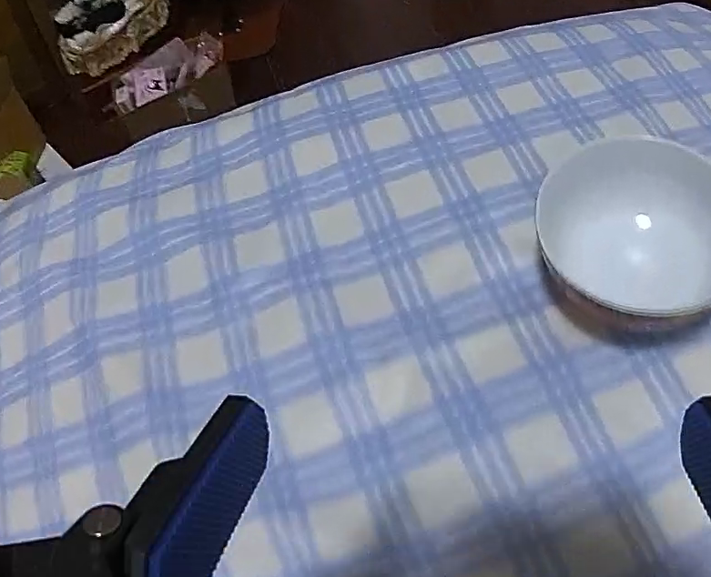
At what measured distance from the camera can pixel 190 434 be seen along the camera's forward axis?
28.3 cm

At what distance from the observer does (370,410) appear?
27.3 centimetres

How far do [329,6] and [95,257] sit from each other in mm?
1160

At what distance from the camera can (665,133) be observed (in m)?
0.329

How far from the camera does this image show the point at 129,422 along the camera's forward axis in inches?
11.48

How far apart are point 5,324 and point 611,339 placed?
397 mm

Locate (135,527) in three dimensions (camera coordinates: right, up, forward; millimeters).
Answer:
(-34, -35, 74)

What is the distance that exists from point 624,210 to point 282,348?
206 mm

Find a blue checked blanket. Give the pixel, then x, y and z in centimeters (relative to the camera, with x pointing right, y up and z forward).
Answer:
(393,221), at (2.2, 4.0, 33.1)

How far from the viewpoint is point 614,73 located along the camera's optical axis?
1.216ft

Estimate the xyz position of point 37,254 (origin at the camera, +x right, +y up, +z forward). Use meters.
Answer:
(-0.237, 0.020, 0.365)

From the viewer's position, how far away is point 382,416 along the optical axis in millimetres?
271

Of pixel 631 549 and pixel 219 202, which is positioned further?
pixel 219 202

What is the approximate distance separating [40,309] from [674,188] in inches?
16.02

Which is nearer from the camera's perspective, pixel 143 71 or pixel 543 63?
pixel 543 63

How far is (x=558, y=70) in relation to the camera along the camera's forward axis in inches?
14.93

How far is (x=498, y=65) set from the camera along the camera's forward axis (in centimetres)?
39.1

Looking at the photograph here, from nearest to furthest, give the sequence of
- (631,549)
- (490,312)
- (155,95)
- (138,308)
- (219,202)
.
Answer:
(631,549), (490,312), (138,308), (219,202), (155,95)
